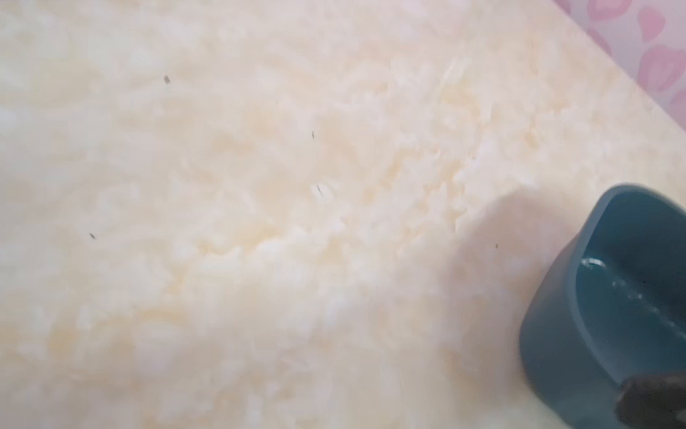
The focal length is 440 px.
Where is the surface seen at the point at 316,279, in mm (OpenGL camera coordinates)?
(-16, -38, -262)

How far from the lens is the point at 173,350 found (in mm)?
216

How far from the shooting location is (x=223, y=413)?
0.20 metres

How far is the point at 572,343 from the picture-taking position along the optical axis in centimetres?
21.4

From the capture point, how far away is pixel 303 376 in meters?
0.23

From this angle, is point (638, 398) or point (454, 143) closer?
point (638, 398)

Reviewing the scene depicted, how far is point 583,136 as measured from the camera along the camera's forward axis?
43.7 cm

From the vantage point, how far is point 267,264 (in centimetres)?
25.9

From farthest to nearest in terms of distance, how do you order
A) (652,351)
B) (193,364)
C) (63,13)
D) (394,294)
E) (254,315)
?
1. (63,13)
2. (652,351)
3. (394,294)
4. (254,315)
5. (193,364)

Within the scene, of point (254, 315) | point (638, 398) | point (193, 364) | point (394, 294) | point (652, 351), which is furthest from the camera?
point (652, 351)

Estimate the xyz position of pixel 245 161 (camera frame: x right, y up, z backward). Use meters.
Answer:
(-0.064, 0.031, -0.300)

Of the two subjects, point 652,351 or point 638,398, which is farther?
point 652,351

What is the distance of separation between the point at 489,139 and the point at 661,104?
348 millimetres

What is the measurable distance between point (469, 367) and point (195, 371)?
0.16m

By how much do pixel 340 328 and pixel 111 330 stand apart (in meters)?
0.12

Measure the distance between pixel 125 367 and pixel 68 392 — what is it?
0.02 m

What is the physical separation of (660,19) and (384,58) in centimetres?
39.5

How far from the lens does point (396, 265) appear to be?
0.933ft

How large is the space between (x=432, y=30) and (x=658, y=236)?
0.28 metres

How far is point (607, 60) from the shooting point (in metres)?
0.55

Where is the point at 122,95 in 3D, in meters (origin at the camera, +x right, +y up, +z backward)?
(-0.143, 0.070, -0.305)

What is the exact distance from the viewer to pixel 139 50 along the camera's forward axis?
0.33 m

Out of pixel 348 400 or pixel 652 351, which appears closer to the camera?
pixel 348 400
